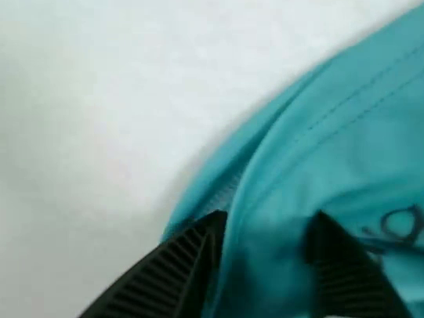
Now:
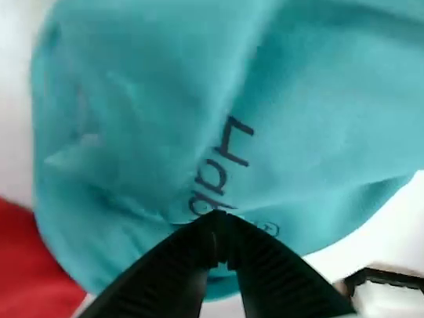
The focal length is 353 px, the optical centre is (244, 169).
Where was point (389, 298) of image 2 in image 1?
out of view
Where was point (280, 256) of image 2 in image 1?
on the gripper
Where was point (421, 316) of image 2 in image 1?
out of view
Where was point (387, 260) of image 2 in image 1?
out of view
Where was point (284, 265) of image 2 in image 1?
on the gripper
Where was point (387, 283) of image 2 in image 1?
out of view
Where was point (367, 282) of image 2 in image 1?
out of view
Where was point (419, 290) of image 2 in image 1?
out of view
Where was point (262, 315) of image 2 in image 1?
on the gripper
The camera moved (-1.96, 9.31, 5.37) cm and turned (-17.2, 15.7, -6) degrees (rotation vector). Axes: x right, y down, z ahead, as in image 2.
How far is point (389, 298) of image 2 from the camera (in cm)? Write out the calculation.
Match in image 1: out of view, so can't triangulate
Depth by eye ≈ 22.1 cm
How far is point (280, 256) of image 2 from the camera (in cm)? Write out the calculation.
Match in image 1: it moves with the camera, so can't triangulate
Depth by eye ≈ 10.4 cm
